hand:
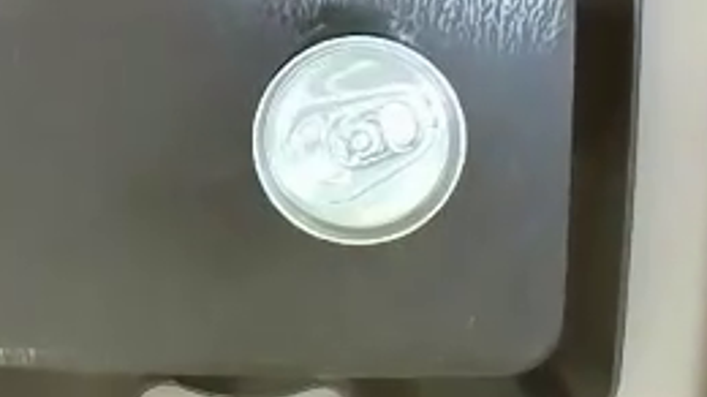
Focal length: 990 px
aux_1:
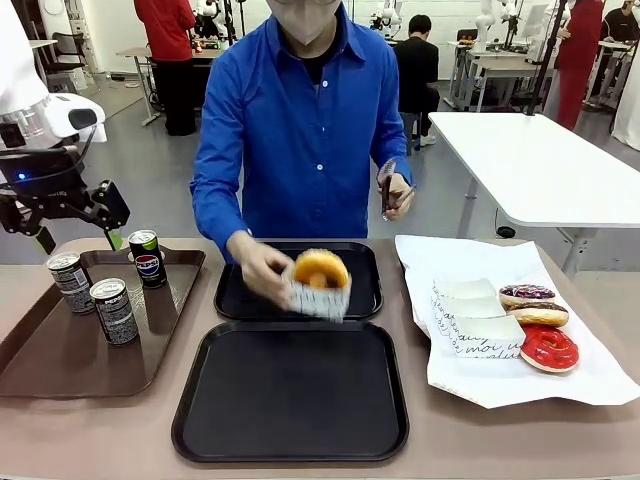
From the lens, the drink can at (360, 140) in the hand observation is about 9 inches away.
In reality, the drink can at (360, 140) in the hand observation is 2 inches wide.
